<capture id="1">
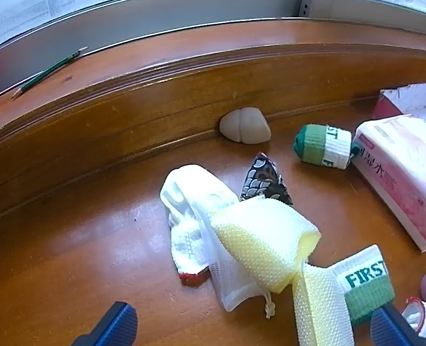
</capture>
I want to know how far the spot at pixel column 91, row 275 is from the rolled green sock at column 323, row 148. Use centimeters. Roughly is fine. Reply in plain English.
25 centimeters or so.

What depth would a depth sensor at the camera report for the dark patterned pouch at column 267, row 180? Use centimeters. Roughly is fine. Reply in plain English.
Maybe 25 centimeters.

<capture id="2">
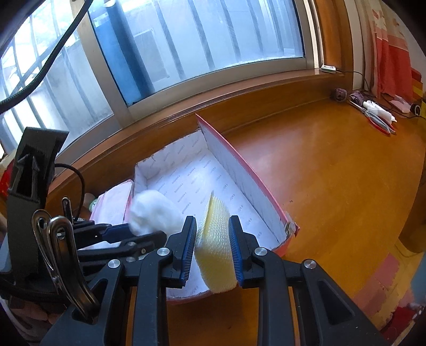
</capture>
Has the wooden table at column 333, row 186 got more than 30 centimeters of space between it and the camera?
no

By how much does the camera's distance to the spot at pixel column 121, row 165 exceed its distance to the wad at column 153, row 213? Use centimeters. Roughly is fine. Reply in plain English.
About 19 centimeters.

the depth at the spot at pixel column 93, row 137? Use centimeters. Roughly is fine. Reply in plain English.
Its depth is about 39 centimeters.

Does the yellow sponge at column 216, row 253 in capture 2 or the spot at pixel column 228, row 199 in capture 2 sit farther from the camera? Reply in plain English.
The spot at pixel column 228, row 199 in capture 2, I'd say.

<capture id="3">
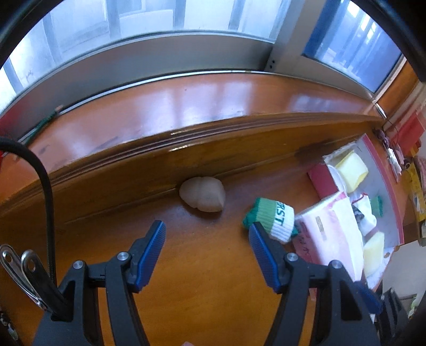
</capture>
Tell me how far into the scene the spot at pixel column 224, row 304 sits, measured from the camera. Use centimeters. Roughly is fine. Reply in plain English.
I'd say 16 centimeters.

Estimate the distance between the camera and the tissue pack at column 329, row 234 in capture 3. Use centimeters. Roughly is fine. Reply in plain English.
Maybe 14 centimeters.

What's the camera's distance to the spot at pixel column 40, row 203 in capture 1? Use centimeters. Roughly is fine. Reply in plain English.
Its depth is about 27 centimeters.

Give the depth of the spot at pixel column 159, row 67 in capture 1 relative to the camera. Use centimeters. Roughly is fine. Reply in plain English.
The camera is 26 centimeters from the spot at pixel column 159, row 67 in capture 1.

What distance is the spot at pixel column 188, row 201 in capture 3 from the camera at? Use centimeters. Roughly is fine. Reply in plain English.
Approximately 18 centimeters.

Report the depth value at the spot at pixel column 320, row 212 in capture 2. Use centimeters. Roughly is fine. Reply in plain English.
20 centimeters from the camera.

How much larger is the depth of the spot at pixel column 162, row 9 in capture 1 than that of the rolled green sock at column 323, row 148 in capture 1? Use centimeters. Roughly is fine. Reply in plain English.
It's 6 centimeters farther away.

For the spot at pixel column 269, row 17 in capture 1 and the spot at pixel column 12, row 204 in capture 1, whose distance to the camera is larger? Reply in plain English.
The spot at pixel column 269, row 17 in capture 1, I'd say.

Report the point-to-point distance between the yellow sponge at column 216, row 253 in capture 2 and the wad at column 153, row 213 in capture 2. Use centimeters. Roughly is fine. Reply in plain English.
Best guess: 8 centimeters.

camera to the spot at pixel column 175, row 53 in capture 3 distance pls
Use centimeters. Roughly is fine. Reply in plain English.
16 centimeters from the camera.

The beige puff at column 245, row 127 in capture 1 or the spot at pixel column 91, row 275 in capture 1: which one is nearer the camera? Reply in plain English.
Closer: the spot at pixel column 91, row 275 in capture 1

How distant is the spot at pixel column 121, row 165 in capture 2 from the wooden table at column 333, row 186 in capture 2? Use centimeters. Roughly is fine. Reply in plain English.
44 centimeters or so.

